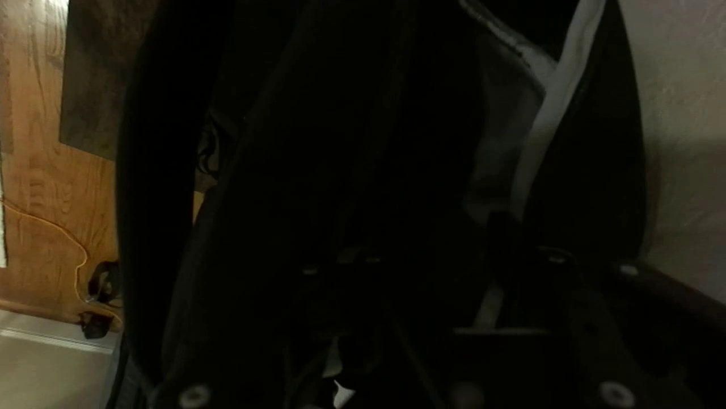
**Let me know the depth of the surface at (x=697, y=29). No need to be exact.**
22 centimetres.

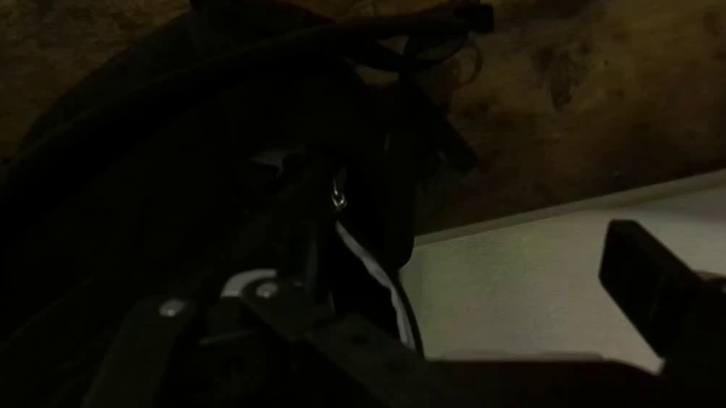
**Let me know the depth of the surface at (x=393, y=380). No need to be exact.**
8 centimetres.

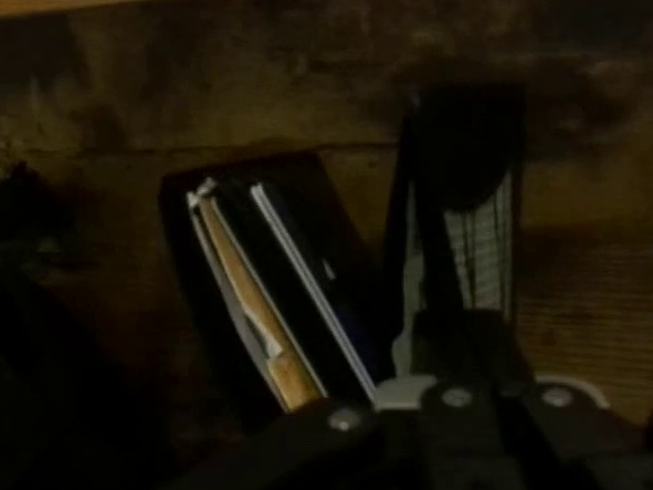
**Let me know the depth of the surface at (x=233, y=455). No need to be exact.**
11 centimetres.

